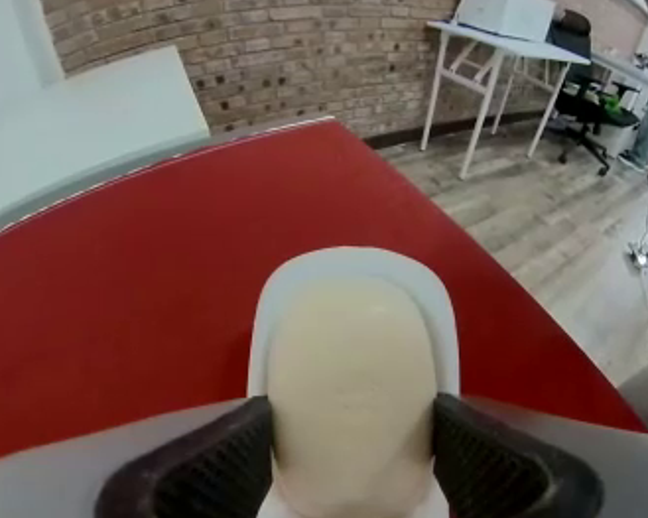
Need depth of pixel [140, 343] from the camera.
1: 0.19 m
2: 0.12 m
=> 1
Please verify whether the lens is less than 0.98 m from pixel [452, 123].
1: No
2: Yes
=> 1
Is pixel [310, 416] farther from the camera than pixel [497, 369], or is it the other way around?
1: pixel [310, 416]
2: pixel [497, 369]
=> 2
